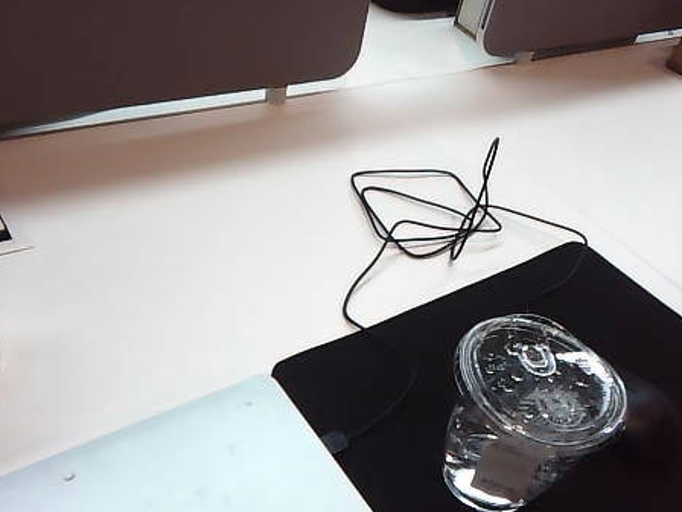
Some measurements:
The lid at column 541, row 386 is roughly 9.4 cm across.
